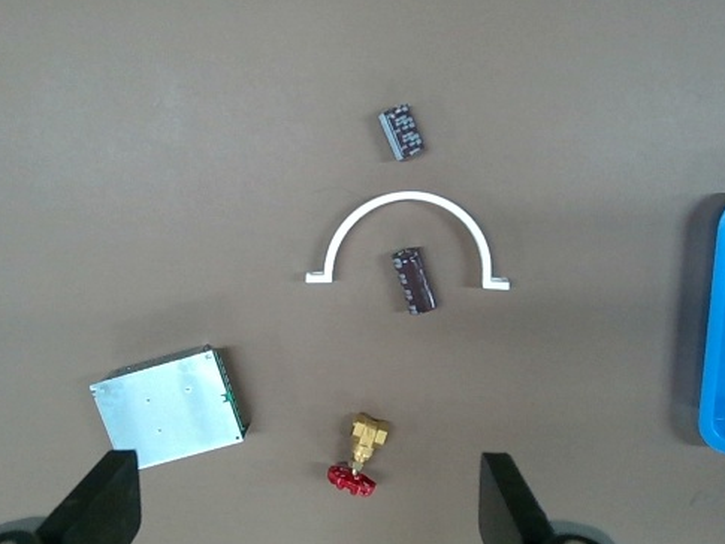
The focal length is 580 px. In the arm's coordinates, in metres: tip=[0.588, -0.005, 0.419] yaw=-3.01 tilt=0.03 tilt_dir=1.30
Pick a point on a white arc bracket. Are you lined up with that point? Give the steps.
White arc bracket: at (492, 281)
Going straight down, the gripper lands at: (341, 277)
Offset right in the image: about 0.148 m
Offset up in the image: about -0.002 m
Image right, in the arm's axes = (cos(yaw), sin(yaw)) = (cos(-3.01), sin(-3.01)) = (-0.991, -0.131)
Image up, in the arm's axes = (-sin(yaw), cos(yaw)) = (0.131, -0.991)
Move = offset right * image right + offset up * image up = 0.148 * (-0.991, -0.131) + (-0.002) * (0.131, -0.991) = (-0.147, -0.017) m
Target = tip + move = (0.588, -0.005) + (-0.147, -0.017) = (0.441, -0.022) m
Length of the move = sqrt((-0.147)^2 + (-0.017)^2) = 0.148 m
Lined up (within 0.02 m)? 0.148 >= 0.02, so no
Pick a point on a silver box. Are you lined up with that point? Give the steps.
Silver box: at (169, 408)
Going straight down, the gripper lands at: (341, 277)
Offset right in the image: about -0.171 m
Offset up in the image: about -0.125 m
Image right, in the arm's axes = (cos(yaw), sin(yaw)) = (cos(-3.01), sin(-3.01)) = (-0.991, -0.131)
Image up, in the arm's axes = (-sin(yaw), cos(yaw)) = (0.131, -0.991)
Move = offset right * image right + offset up * image up = -0.171 * (-0.991, -0.131) + (-0.125) * (0.131, -0.991) = (0.153, 0.146) m
Target = tip + move = (0.588, -0.005) + (0.153, 0.146) = (0.741, 0.141) m
Length of the move = sqrt(0.153^2 + 0.146^2) = 0.211 m
Lined up (within 0.02 m)? 0.211 >= 0.02, so no
